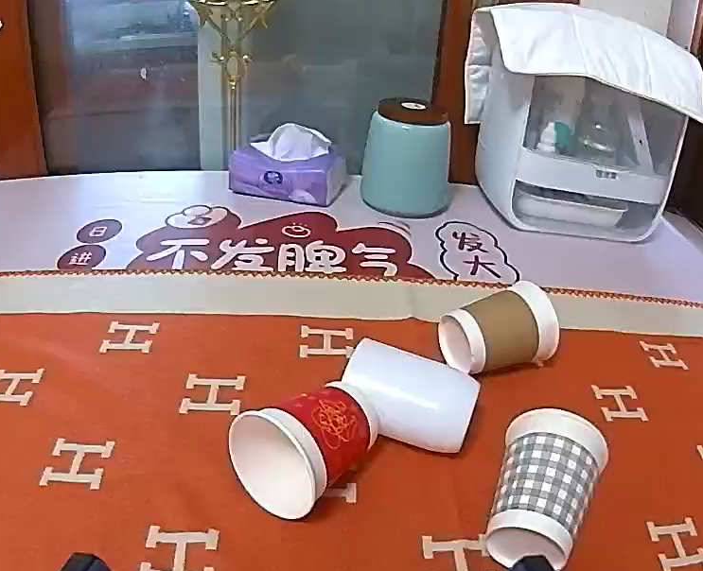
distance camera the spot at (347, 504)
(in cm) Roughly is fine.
37 cm.
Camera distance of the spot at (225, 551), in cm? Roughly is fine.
33 cm.
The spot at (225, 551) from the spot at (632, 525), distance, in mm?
295 mm.
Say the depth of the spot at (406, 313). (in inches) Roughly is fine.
23 in.
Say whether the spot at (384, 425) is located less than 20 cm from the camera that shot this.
No.
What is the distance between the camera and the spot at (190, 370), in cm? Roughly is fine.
47 cm.
